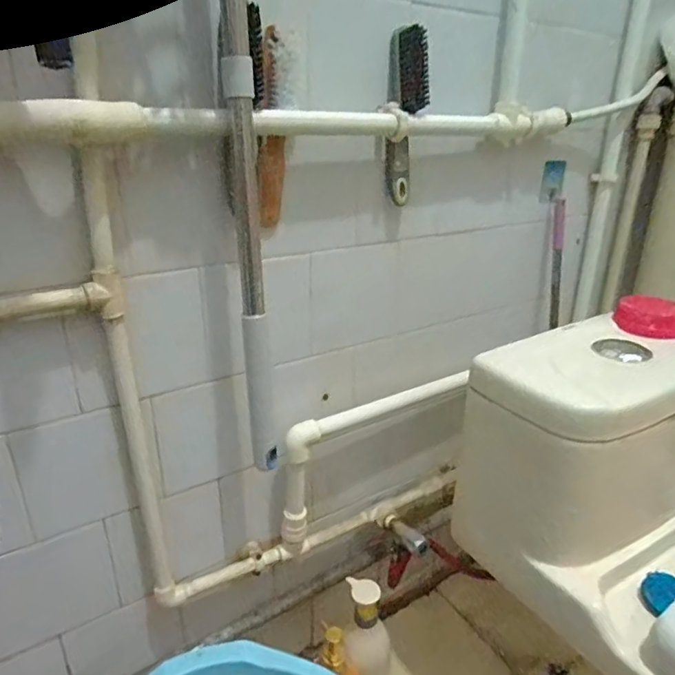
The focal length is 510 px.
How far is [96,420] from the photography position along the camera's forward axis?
598 millimetres

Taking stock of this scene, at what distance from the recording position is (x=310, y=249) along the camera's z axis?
2.267 feet

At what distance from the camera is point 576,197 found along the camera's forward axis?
93.8 centimetres

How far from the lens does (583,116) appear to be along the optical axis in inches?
35.30

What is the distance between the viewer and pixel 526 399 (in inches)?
23.23

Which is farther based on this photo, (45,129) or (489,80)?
(489,80)

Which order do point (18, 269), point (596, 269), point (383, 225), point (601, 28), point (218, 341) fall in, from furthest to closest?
point (596, 269) → point (601, 28) → point (383, 225) → point (218, 341) → point (18, 269)

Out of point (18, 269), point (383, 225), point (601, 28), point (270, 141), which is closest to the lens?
point (18, 269)

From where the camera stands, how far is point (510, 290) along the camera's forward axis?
3.083ft

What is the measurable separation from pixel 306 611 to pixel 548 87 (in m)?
0.985

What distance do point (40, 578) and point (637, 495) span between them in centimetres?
74.3

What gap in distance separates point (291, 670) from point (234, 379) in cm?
33.8

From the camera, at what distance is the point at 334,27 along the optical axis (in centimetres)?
93.0

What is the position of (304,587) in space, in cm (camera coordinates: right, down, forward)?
(-5.3, 40.7, 83.9)

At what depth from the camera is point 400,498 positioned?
0.891 meters

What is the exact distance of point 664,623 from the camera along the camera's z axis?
51.0 centimetres

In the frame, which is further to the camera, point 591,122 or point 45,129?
point 591,122

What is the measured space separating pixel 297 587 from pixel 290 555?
0.092 meters

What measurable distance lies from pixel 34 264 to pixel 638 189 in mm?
1031

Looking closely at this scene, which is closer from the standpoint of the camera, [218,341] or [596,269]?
[218,341]

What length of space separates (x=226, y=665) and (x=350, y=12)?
0.989 m

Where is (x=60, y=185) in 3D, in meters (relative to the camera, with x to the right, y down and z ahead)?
(-0.269, -0.148, 0.500)

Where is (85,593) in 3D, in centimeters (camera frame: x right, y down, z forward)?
(-32.7, 33.2, 66.9)
